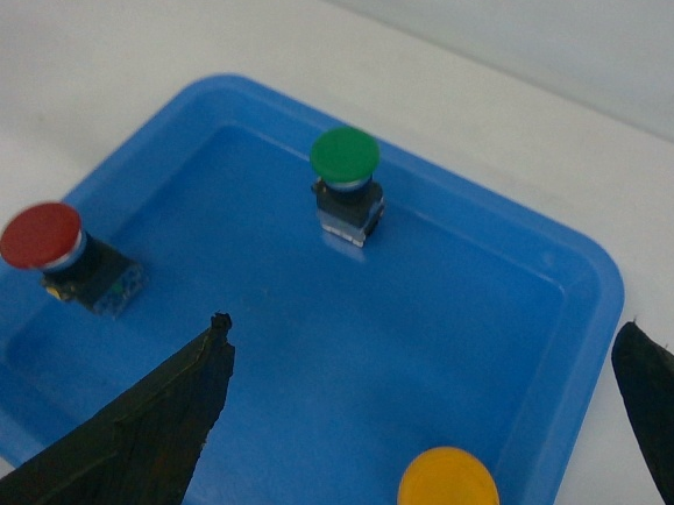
(1) Using screen coordinates where y increases downward, is the dy needed to move a cursor from the yellow button seen at (446, 475) to the red button seen at (40, 236) positive or negative?
Solution: negative
(2) If y coordinates were measured upward from the bottom edge of the photo, which of the yellow button seen at (446, 475) or the red button seen at (40, 236) would have the smaller y?
Solution: the yellow button
(3) Reading this photo right to left, which comes first, the yellow button seen at (446, 475) or the red button seen at (40, 236)?
Solution: the yellow button
(4) To push the red button seen at (40, 236) away from the yellow button seen at (446, 475), should I put my hand on the right or left side of the red button seen at (40, 236), as seen from the camera?
Solution: right
